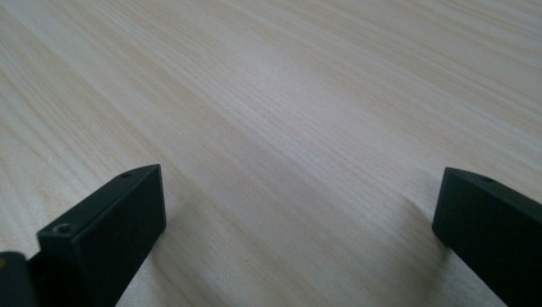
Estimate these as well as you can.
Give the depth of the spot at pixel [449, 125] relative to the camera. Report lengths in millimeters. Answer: 113 mm
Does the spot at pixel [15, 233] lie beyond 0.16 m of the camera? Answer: Nope
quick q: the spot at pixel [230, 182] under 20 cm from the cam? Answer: Yep
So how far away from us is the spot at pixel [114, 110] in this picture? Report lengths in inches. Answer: 4.6 in
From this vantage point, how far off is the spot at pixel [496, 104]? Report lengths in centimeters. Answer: 11.8 cm
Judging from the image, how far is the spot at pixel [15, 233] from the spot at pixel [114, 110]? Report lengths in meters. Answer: 0.055 m
